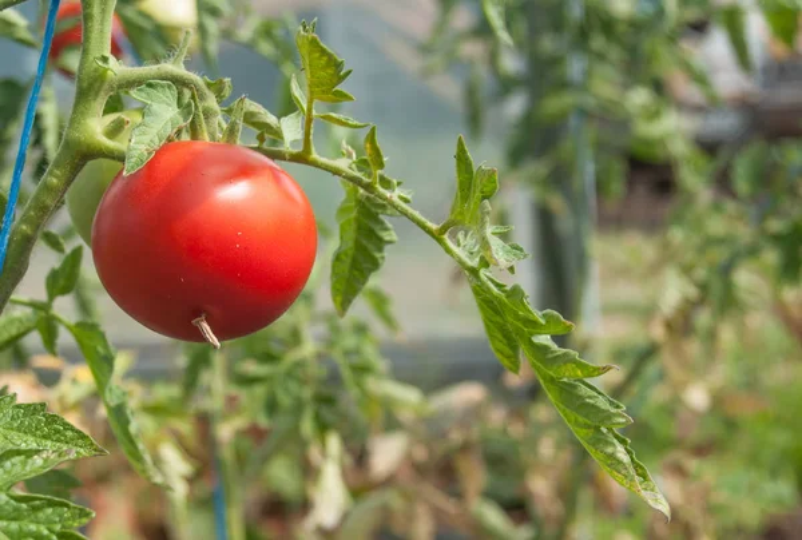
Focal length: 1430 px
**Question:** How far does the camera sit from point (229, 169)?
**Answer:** 43.9cm.

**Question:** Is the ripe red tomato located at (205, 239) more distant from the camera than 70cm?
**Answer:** Nope.

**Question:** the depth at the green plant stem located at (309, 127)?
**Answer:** 45.2cm.

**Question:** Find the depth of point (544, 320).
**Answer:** 44.4cm.

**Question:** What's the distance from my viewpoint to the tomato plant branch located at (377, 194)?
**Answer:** 46.1cm.

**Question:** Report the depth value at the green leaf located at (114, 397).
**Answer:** 50.3cm.

